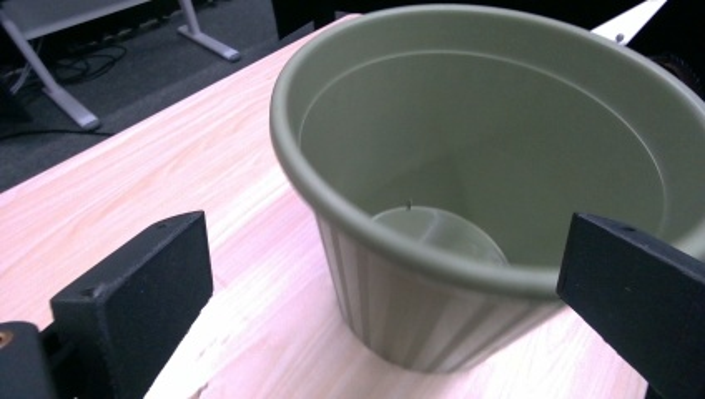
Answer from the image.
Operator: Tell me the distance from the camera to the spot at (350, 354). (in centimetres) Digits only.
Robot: 29.1
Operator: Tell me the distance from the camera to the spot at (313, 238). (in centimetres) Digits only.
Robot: 36.3
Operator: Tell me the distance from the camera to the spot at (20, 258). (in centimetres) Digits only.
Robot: 34.8
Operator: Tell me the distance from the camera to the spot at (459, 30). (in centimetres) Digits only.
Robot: 25.7
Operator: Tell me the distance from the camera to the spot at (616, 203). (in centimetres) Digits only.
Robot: 21.1
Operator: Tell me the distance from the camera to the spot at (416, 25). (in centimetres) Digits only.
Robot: 25.4
